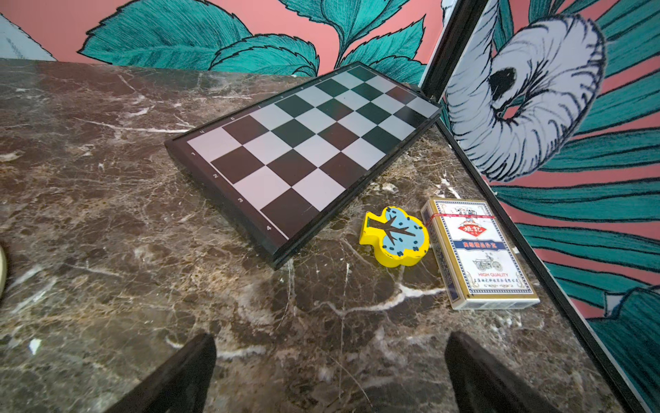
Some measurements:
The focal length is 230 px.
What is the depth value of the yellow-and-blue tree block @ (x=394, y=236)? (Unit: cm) 19.1
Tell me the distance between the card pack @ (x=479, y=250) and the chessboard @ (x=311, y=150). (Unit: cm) 16.5
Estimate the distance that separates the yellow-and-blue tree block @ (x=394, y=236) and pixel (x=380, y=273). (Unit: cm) 3.1
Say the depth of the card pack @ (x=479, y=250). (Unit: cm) 19.1
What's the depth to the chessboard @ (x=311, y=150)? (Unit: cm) 21.6
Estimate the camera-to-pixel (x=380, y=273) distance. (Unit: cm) 18.8
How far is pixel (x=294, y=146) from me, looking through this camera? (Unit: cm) 21.5
